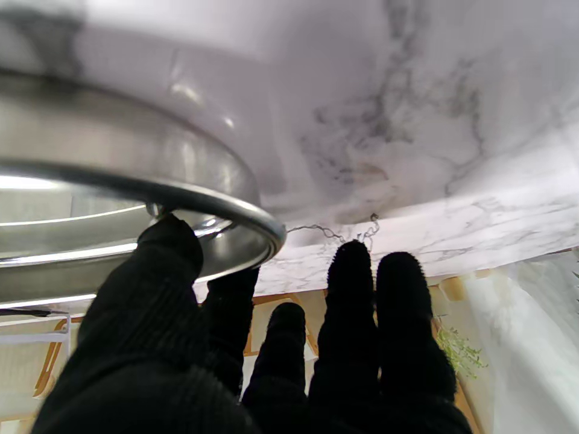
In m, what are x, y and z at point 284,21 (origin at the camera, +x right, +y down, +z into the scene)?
(-0.001, -0.029, 0.050)

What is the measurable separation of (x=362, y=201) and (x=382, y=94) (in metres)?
0.066

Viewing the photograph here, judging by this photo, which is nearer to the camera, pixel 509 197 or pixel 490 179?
pixel 490 179

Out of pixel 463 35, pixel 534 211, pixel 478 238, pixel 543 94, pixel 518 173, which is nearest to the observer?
pixel 463 35

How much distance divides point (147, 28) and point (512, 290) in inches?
38.38

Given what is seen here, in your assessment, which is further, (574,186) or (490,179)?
(574,186)

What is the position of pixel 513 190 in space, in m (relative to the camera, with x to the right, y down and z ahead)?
(0.093, -0.011, 0.145)

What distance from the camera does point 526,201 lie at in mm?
168

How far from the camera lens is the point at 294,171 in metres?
0.097

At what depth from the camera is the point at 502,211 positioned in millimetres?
180

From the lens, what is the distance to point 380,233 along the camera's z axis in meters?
0.191

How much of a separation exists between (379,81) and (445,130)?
0.032 metres

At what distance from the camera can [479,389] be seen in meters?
0.765

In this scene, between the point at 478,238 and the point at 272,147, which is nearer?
the point at 272,147

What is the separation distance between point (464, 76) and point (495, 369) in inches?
36.65

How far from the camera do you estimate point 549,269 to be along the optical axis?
83.3cm

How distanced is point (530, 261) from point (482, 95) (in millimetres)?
950

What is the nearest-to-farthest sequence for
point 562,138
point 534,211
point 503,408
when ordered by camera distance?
point 562,138
point 534,211
point 503,408

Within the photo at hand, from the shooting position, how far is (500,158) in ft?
0.359

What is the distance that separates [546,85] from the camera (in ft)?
0.248

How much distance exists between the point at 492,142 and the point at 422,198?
0.042m

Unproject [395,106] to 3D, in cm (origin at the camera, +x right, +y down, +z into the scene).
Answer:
(2.3, -2.4, 7.4)

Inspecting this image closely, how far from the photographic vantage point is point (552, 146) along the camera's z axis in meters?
0.108
